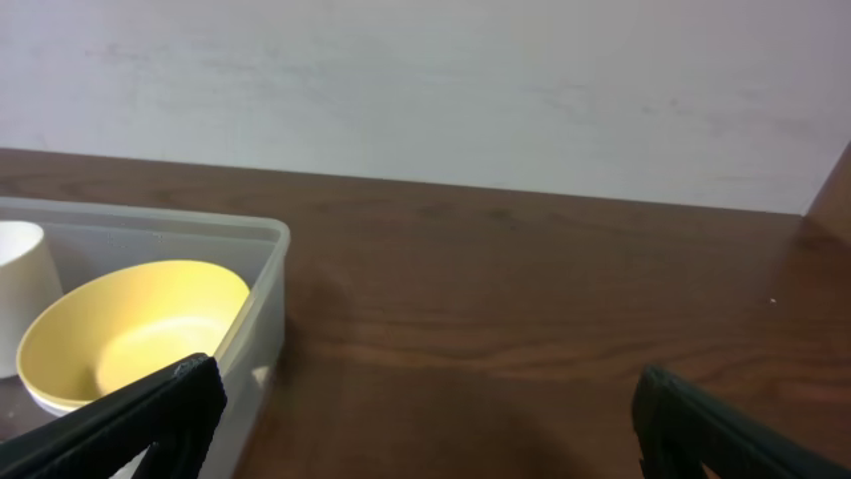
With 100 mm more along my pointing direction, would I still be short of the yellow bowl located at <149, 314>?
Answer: yep
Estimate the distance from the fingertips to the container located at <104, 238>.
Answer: 300 mm
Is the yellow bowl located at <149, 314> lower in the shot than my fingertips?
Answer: nope
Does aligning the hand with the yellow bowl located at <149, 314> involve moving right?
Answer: nope
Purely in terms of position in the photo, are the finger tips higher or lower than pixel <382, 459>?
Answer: higher
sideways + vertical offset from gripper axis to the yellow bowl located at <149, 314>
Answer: left: 184 mm, then down: 96 mm
